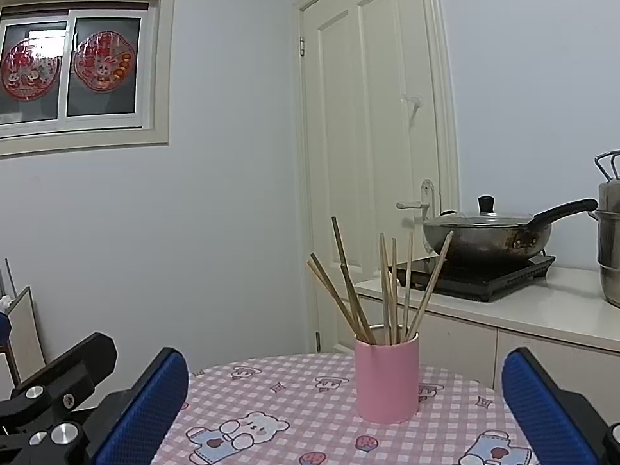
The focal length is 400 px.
Prompt: From the camera's view, to reach the wok, which way must the cup travel horizontally?
Response: right

Prompt: Picture-wise, does getting the wok to the cup require moving it down or up?
Response: down

Prompt: The cup is the goal; which way does the wok move relative to the camera: farther or closer?
Response: closer

Prompt: Would a finger opening of 4 cm be wide enough for the cup?
Response: No

